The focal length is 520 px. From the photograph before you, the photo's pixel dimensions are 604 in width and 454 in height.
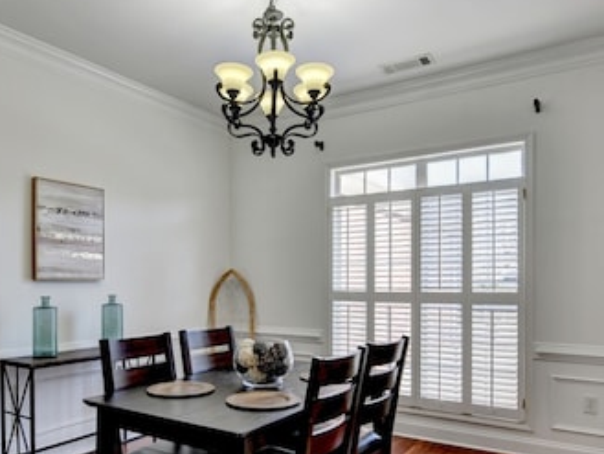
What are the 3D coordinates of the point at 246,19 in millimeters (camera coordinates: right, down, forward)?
(-329, -1223, 3197)

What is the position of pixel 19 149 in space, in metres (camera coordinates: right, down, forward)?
(-1.84, -0.49, 3.42)

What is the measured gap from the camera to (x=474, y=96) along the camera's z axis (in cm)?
399

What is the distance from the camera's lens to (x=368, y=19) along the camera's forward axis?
3222 mm

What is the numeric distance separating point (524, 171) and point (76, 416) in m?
3.58

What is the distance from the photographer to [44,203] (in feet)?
11.5

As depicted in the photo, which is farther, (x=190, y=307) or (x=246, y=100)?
(x=190, y=307)

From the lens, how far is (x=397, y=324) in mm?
4096

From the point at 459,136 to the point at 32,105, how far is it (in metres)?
3.02

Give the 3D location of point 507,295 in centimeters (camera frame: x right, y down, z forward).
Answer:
(144, 48, 367)

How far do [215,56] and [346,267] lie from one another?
1931 mm

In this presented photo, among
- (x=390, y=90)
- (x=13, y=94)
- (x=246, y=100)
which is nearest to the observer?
(x=246, y=100)

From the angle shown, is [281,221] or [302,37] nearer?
[302,37]

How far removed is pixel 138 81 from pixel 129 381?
2565 millimetres

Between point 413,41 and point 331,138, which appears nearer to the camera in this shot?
point 413,41

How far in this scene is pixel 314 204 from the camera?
4.64 metres

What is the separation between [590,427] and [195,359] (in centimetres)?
261

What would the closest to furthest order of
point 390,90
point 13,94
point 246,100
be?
point 246,100
point 13,94
point 390,90

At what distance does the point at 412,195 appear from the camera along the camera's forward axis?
4.12 m

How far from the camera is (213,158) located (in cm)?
500

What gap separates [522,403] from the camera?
3563 mm

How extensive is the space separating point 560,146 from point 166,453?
10.3 feet

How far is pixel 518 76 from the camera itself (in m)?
3.81
